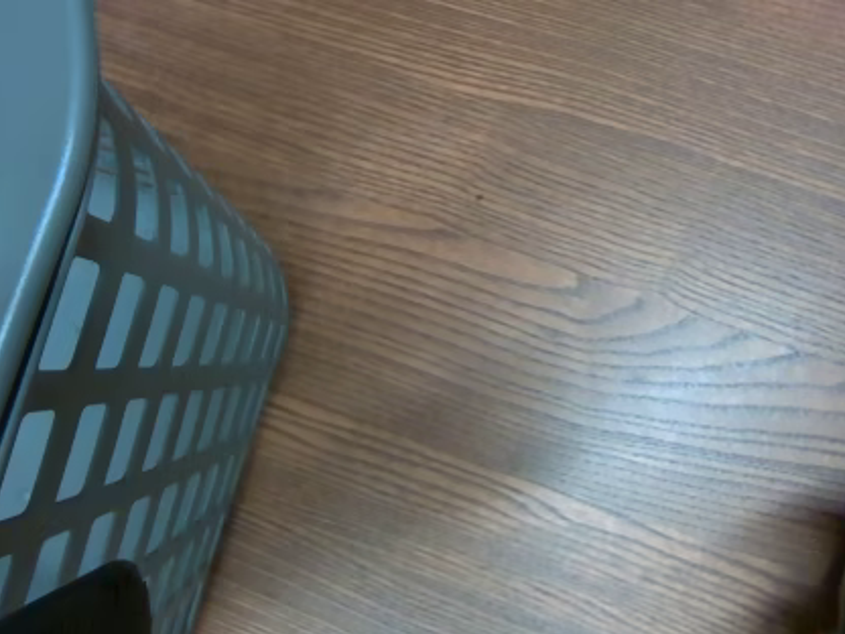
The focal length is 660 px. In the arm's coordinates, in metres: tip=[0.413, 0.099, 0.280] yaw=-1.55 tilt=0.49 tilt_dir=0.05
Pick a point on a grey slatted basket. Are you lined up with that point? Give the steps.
Grey slatted basket: at (33, 200)
Where the gripper would land: (492, 445)
Offset right in the image ≈ -0.073 m
Offset up in the image ≈ 0.061 m
Image right, in the arm's axes = (cos(yaw), sin(yaw)) = (cos(-1.55), sin(-1.55)) = (0.021, -1.000)
Image up, in the arm's axes = (-sin(yaw), cos(yaw)) = (1.000, 0.021)
Move = offset right × image right + offset up × image up = -0.073 × (0.021, -1.000) + 0.061 × (1.000, 0.021) = (0.059, 0.074) m
New position = tip + move = (0.413, 0.099) + (0.059, 0.074) = (0.472, 0.173) m
Distance to move = √(0.059² + 0.074²) = 0.095 m
Lined up (within 0.02 m)? 0.095 ≥ 0.02, so no
